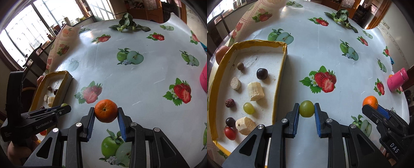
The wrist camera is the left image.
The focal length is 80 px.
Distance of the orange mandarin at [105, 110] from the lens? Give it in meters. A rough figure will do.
Roughly 0.10 m

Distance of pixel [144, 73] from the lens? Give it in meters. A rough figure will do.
Roughly 0.20 m

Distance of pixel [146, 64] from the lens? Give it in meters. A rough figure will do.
Roughly 0.21 m

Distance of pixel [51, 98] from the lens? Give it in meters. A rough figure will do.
Roughly 0.24 m

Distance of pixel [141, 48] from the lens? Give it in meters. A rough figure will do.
Roughly 0.24 m

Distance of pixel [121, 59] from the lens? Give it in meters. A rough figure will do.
Roughly 0.25 m

